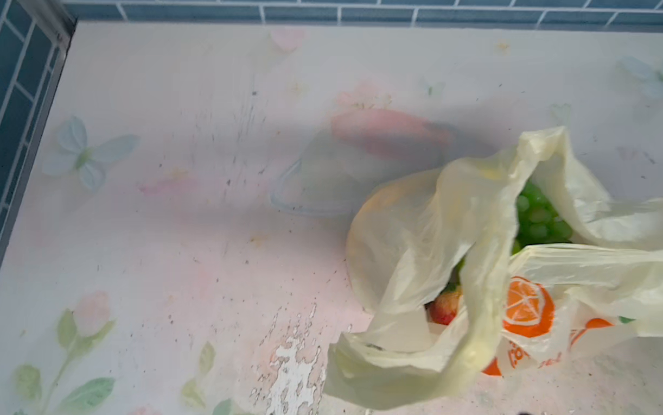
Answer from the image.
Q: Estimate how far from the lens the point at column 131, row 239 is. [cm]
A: 45 cm
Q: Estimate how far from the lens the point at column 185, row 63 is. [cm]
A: 54 cm
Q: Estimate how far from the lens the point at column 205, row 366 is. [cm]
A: 40 cm
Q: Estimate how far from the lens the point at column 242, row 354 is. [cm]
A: 40 cm
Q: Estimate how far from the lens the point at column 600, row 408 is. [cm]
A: 37 cm
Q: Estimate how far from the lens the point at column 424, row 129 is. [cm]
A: 50 cm
